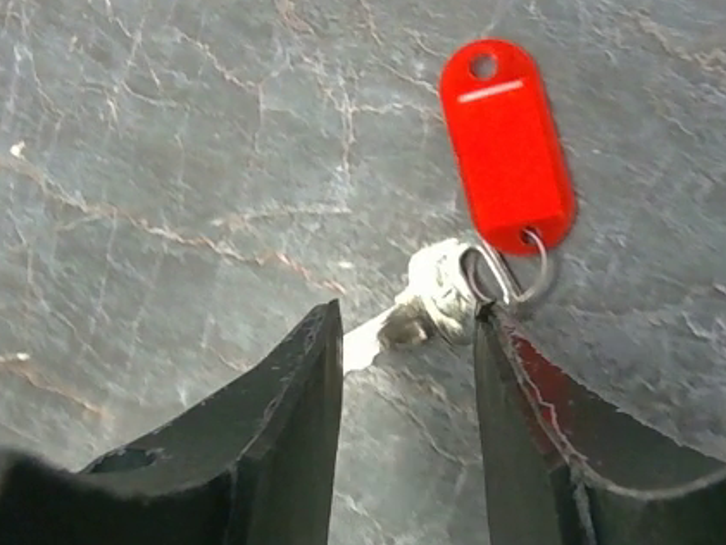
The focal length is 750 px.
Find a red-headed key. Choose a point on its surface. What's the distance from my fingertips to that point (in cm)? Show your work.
Where the fingertips would meet: pixel (407, 319), depth ≈ 15.0 cm
Red-headed key: pixel (506, 145), depth ≈ 16.0 cm
Forward = object depth - fingertip depth = 16.0 - 15.0 = 1.0 cm
Right of the fingertips ≈ 2.1 cm
Down from the fingertips ≈ -3.6 cm
Straight-line distance = √(forward² + right² + down²) = √(1.0² + 2.1² + (-3.6)²) = 4.3 cm
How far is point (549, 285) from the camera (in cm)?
15.9
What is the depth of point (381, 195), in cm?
17.2
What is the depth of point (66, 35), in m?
0.20
